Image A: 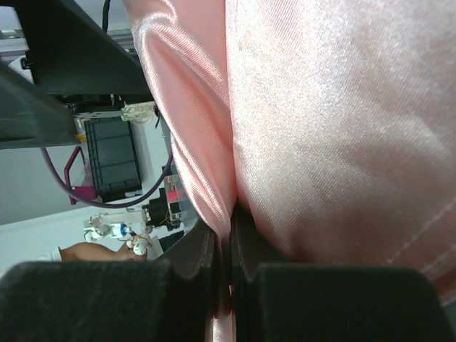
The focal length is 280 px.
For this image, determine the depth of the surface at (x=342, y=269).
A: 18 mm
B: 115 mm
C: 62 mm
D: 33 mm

D

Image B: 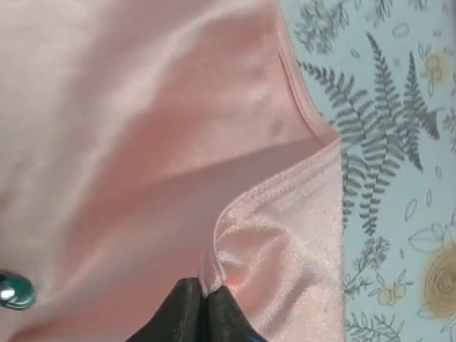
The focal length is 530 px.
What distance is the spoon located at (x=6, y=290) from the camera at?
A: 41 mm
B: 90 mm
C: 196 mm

C

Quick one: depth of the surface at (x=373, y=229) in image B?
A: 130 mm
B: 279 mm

B

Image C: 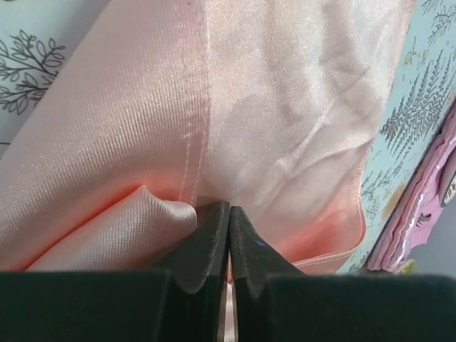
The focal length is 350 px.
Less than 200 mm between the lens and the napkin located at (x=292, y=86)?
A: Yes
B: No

A

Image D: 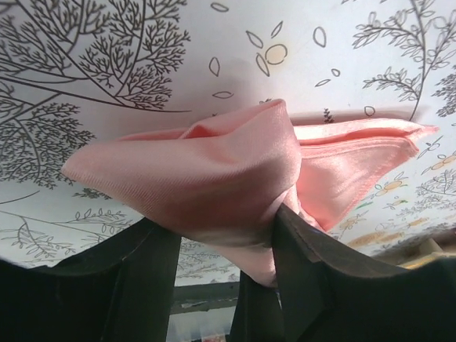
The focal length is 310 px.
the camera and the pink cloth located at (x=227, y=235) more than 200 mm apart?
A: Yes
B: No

B

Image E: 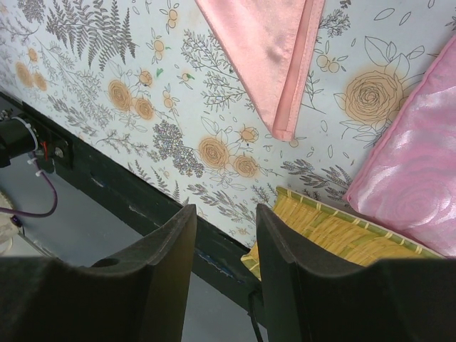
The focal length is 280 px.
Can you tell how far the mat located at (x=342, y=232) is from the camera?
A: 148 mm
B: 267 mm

B

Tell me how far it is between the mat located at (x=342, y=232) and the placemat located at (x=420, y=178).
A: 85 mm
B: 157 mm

A

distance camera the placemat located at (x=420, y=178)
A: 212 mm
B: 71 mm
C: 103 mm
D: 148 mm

A

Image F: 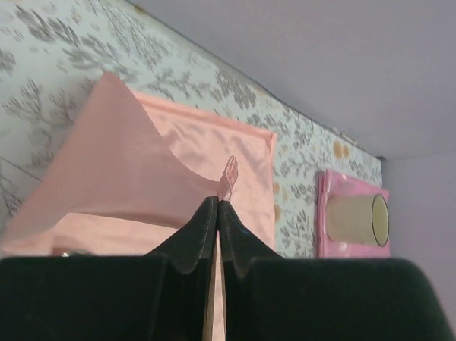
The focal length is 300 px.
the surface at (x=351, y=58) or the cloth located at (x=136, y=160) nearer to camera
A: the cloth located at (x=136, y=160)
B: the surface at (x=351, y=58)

A

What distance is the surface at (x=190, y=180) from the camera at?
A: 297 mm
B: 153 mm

A

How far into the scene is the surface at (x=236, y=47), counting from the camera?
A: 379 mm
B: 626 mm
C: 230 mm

A

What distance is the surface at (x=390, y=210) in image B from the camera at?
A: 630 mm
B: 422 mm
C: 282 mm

C

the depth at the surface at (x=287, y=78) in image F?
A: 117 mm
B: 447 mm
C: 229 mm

B

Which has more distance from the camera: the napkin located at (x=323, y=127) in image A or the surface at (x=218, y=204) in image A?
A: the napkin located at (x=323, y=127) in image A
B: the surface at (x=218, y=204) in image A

B

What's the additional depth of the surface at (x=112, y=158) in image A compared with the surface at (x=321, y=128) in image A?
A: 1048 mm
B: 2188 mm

B

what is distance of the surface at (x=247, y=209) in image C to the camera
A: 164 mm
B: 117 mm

A

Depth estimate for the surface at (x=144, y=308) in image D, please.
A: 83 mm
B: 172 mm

A

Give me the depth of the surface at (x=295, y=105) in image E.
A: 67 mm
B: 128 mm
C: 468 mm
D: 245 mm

D

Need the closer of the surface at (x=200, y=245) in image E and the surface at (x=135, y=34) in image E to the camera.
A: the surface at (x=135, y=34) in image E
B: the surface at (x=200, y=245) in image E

A

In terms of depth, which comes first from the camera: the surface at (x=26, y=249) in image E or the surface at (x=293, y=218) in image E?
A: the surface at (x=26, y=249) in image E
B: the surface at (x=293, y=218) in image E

B

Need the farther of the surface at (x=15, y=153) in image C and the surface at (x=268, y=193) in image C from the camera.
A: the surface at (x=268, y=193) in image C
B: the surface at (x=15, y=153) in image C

A

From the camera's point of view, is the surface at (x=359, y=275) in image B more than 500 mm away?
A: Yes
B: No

B

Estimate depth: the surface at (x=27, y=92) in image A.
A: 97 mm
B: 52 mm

A

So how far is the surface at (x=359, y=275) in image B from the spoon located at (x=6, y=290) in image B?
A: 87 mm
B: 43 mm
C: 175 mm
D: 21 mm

C

